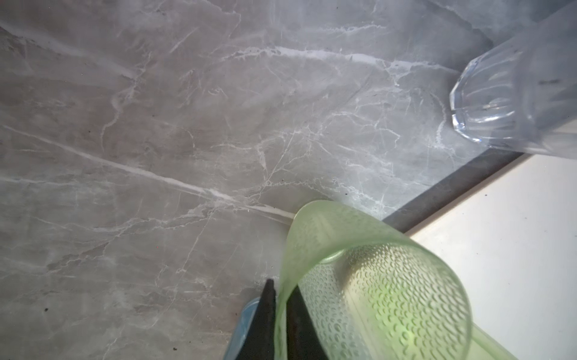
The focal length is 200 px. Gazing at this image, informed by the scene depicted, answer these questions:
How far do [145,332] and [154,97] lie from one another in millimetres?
205

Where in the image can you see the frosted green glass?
(374, 280)

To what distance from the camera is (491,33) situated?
15.1cm

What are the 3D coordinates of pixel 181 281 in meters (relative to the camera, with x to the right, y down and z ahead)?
(-0.091, 0.091, 0.186)

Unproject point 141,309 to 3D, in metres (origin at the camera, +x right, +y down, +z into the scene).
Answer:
(-0.133, 0.118, 0.191)

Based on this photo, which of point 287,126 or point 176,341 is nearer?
point 287,126

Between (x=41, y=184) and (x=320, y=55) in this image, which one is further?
(x=41, y=184)

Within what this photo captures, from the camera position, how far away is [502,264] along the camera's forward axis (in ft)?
0.568

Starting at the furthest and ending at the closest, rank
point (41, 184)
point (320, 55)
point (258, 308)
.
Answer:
point (41, 184) > point (320, 55) > point (258, 308)

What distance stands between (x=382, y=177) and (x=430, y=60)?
0.296 feet

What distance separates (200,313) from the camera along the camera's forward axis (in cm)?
19.0

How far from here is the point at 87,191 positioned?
176mm

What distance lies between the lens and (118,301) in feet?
0.625

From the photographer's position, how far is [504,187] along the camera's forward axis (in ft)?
0.532

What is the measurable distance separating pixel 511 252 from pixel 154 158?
1.020 ft

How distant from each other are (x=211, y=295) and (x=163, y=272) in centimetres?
4.8

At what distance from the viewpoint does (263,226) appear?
0.176 m

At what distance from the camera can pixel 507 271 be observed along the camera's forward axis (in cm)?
17.4
